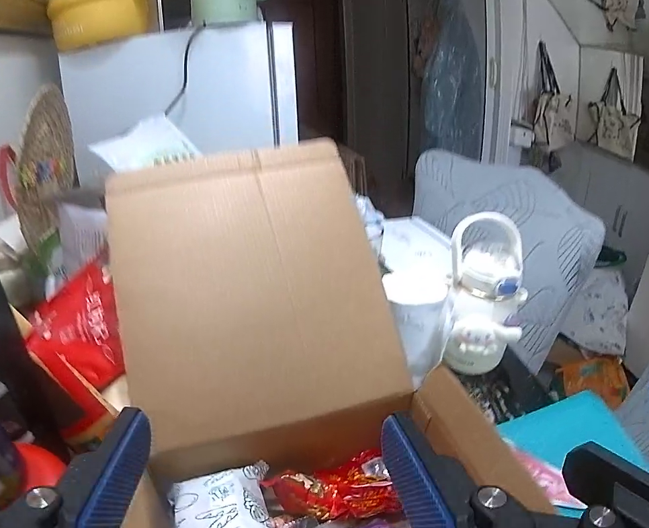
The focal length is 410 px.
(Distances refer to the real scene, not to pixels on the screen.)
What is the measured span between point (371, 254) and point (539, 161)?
186.1 centimetres

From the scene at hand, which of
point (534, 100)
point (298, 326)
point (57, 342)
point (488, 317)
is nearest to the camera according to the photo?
point (298, 326)

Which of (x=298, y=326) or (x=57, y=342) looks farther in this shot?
(x=57, y=342)

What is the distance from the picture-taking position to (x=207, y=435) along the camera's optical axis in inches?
10.90

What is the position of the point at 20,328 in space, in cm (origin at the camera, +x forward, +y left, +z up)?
(22.5, 20.7, -4.1)

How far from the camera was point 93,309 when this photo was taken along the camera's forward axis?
1.250 ft

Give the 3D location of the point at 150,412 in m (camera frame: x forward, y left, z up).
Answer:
(0.271, 0.127, -0.109)

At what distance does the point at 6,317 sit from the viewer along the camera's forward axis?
0.686ft

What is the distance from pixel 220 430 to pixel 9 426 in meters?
0.16

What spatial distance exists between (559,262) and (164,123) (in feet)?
2.18

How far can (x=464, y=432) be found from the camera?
0.925 feet

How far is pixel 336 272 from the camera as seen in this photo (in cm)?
35.6

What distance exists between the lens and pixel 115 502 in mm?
75

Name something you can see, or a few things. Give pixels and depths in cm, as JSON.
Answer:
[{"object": "open cardboard box", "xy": [250, 321], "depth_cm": 31.9}, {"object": "red packet", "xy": [341, 489], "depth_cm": 28.3}, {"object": "white packet", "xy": [220, 513], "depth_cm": 23.3}]

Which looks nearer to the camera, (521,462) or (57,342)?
(521,462)

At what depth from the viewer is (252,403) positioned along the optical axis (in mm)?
295

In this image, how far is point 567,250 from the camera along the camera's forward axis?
20.92 inches

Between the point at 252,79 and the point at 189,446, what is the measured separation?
0.76m
